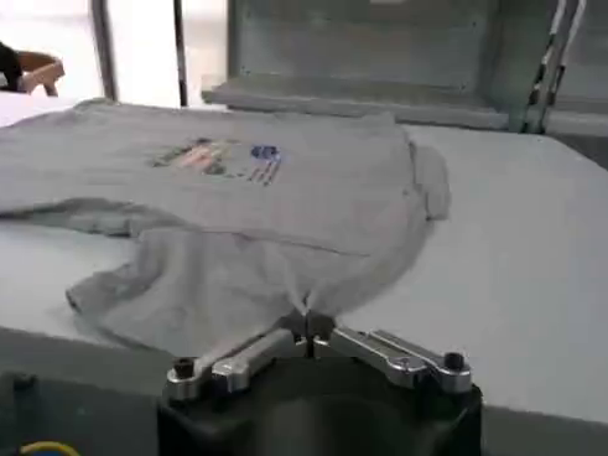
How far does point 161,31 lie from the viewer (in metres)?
1.786

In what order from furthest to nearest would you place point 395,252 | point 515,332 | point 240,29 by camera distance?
point 240,29
point 395,252
point 515,332

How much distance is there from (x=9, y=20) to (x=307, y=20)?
1.480m

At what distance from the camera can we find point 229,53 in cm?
156.2

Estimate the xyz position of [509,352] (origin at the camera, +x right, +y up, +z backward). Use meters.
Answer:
(0.124, -0.075, -0.246)

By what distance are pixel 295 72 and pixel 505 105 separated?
74.2cm

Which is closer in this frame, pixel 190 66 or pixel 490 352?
pixel 490 352

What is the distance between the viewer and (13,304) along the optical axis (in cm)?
25.2

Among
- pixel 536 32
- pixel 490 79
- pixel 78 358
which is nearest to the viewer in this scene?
pixel 78 358

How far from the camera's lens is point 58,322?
240mm

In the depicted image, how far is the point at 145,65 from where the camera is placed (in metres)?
1.857

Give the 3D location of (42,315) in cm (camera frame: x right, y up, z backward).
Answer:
(-15.9, -5.3, -24.4)

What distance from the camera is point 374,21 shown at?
56.98 inches

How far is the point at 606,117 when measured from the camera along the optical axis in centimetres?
139.5

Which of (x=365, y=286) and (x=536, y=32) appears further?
(x=536, y=32)

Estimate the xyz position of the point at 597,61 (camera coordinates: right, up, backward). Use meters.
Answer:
(0.982, 0.556, -1.389)

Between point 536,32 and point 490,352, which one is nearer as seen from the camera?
point 490,352

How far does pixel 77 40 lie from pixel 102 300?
6.870 feet

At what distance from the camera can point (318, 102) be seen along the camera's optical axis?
146.1 centimetres

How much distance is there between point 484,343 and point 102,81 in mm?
2105

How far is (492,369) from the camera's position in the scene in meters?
0.230

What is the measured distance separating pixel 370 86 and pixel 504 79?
1.503 ft

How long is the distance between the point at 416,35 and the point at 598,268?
1.305 metres
